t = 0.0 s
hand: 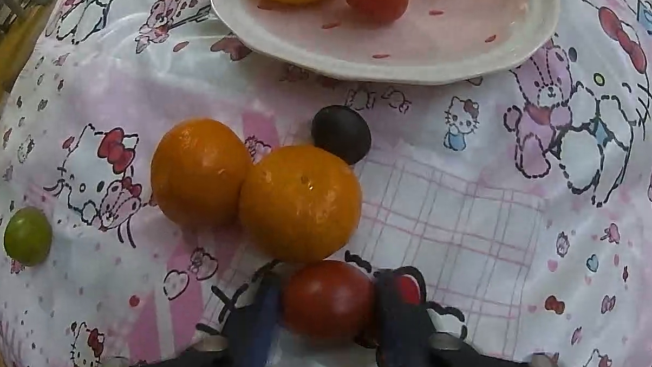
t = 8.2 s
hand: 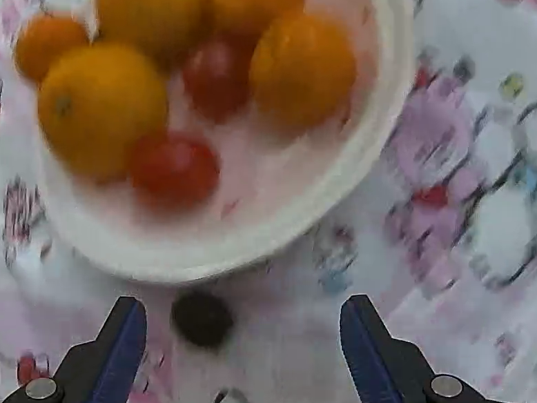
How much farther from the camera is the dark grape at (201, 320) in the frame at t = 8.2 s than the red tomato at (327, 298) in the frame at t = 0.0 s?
0.053 m
